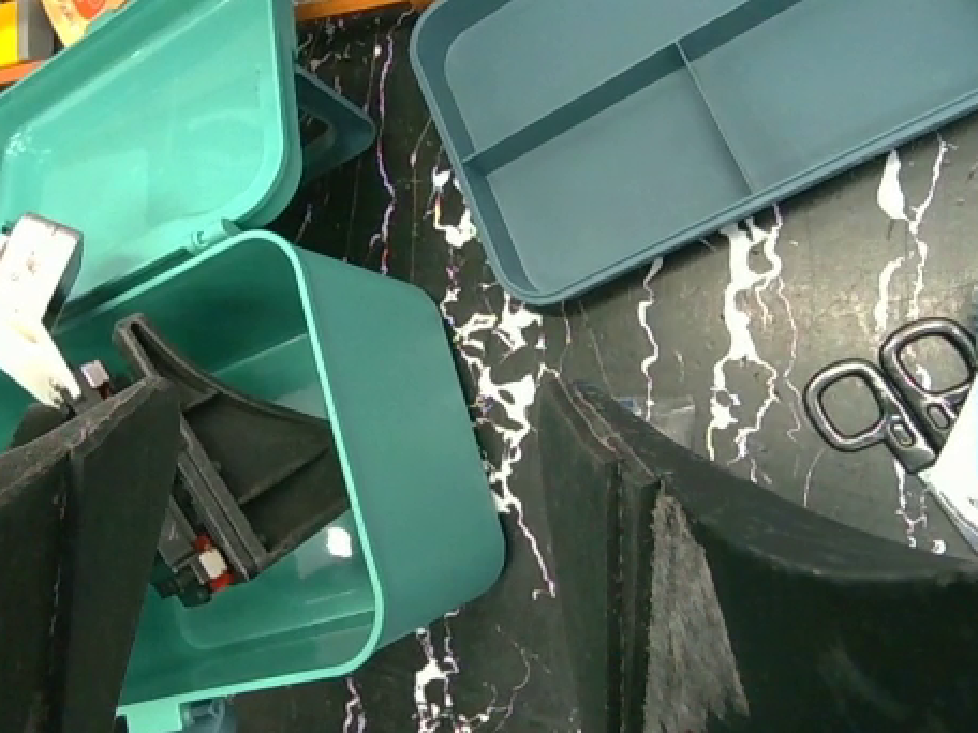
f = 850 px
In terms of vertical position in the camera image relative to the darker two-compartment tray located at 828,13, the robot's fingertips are further down.
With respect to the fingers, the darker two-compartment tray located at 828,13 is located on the right.
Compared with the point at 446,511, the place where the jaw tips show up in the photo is higher.
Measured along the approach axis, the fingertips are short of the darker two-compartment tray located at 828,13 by 21.9 cm.
